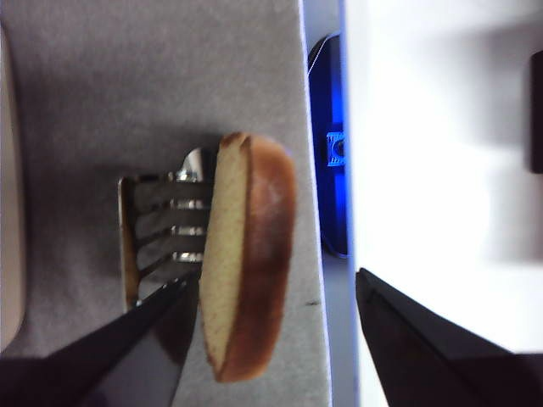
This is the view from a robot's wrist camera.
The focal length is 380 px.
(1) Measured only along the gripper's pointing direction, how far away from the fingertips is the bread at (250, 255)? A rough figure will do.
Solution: Along where the gripper points, the separation between its tips and the bread at (250, 255) is 1 centimeter.
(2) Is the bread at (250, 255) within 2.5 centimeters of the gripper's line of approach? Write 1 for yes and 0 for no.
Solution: 1
